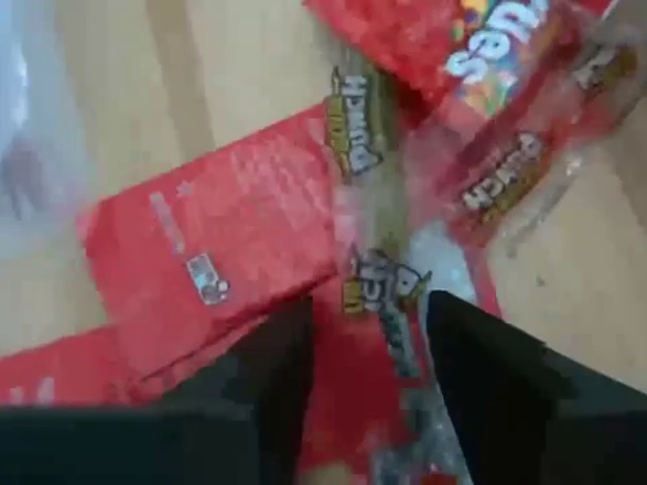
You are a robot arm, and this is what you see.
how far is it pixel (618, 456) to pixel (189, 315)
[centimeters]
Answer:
They're about 8.4cm apart.
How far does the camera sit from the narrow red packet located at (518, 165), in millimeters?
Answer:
Approximately 109mm.
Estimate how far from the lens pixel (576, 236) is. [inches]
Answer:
4.2in, roughly.
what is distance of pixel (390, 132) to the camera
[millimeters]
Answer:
109mm or so.
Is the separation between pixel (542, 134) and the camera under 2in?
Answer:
No
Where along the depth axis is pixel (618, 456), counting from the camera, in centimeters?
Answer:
4.6cm from the camera.
